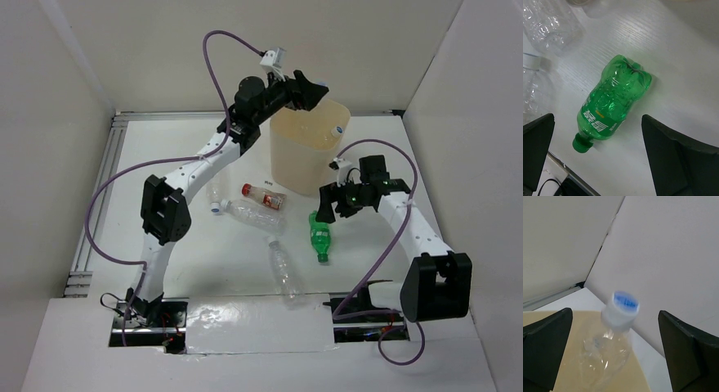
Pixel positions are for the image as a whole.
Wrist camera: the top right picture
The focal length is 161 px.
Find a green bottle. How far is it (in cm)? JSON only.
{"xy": [612, 102], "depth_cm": 19.9}
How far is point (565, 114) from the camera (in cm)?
29.6
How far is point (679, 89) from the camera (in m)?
0.216
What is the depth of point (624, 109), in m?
0.203
